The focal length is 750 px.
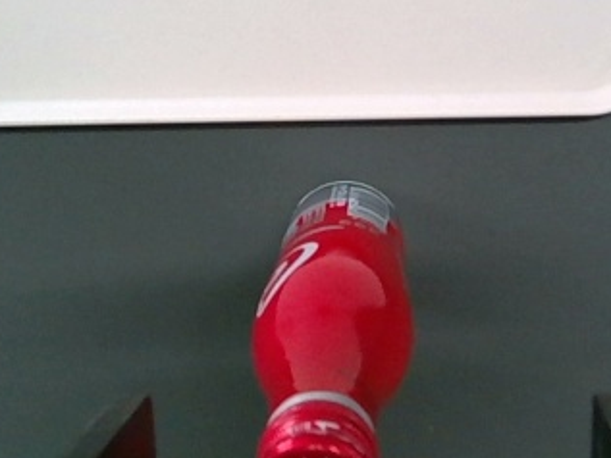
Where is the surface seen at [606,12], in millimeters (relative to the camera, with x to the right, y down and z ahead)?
(131, -94, 303)

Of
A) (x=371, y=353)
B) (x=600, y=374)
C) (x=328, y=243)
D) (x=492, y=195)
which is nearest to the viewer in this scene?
(x=371, y=353)

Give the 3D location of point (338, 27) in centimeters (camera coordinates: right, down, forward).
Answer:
(1.4, -8.7, 31.4)

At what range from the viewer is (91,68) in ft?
1.075

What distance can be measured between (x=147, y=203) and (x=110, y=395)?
97mm

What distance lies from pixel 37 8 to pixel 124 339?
0.153m

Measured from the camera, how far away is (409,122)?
325 millimetres

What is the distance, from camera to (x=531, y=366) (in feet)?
1.172

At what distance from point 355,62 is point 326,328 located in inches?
5.68

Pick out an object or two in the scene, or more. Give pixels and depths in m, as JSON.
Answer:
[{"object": "upright coke bottle", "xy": [332, 355], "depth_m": 0.206}]

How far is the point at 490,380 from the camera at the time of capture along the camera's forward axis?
0.361m

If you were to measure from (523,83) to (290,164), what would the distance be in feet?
0.360

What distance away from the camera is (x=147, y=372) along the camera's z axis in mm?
370

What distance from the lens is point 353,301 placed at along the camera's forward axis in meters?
0.226

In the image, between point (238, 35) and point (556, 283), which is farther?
point (556, 283)

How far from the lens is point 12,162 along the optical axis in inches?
13.50

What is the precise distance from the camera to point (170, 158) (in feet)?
1.107
